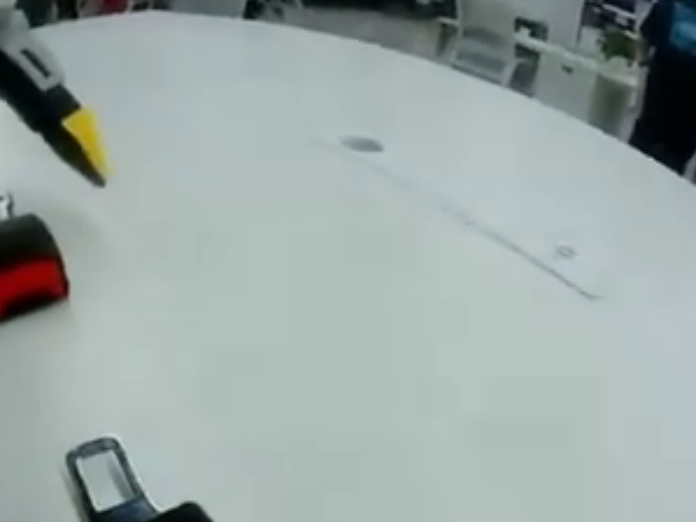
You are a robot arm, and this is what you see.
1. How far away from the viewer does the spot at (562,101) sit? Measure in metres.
~2.582 metres
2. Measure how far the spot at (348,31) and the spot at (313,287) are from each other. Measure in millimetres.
~5000 millimetres
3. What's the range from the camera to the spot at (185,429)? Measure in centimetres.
~17.4 centimetres
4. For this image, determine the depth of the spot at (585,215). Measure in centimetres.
~46.2 centimetres
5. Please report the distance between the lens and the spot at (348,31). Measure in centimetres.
~468.4 centimetres
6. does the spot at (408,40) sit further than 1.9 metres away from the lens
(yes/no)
yes
